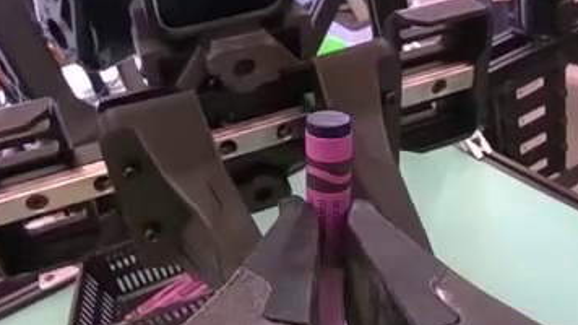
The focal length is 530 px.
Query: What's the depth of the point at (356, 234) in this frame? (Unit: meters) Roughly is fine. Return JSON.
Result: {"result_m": 0.09}
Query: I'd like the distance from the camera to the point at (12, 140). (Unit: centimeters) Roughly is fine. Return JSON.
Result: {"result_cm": 15}
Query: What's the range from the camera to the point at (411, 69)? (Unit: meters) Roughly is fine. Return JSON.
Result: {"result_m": 0.19}
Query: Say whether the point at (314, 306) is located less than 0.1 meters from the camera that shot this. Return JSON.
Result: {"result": true}
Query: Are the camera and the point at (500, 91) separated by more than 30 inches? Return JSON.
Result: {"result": false}
